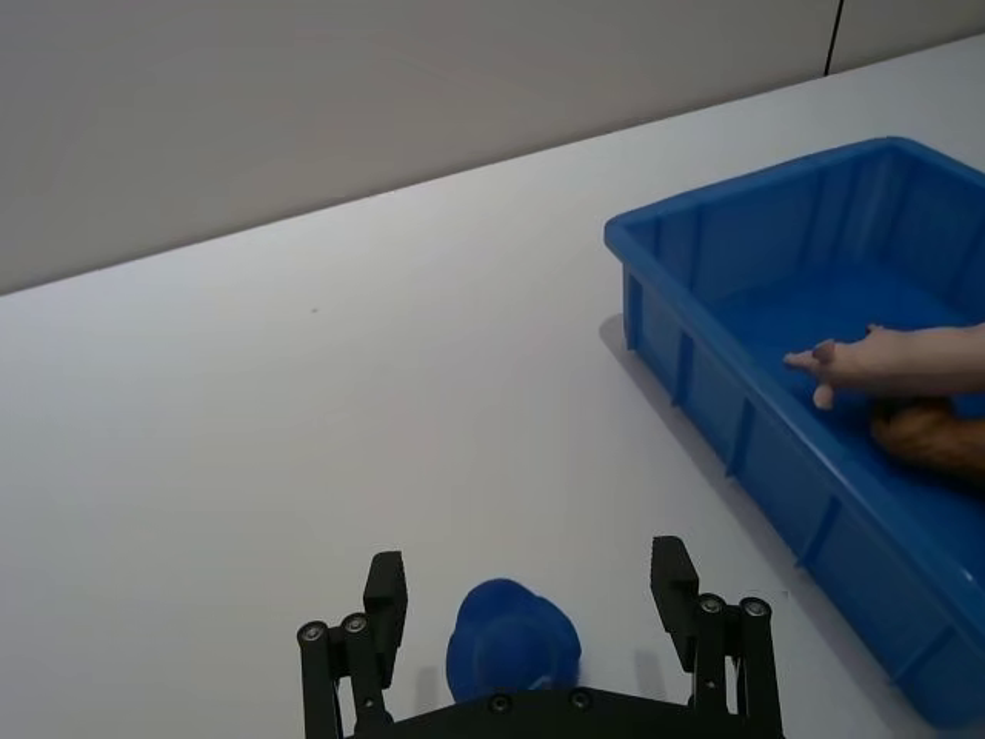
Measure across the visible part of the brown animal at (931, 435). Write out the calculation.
Physical size: about 2.9 cm
Edges: (921, 467), (945, 398)
Apparent size = sqrt((945 - 921)^2 + (467 - 398)^2) = 73 px
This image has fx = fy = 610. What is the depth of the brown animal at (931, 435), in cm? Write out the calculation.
Distance = focal length * physical size / apparent size = 610 * 2.9 / 73 = 24.2 cm
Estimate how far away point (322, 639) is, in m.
0.149
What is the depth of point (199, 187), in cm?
42.8
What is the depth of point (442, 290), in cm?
36.2
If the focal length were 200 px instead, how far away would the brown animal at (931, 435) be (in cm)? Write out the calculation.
Distance = focal length * physical size / apparent size = 200 * 2.9 / 73 = 7.9 cm
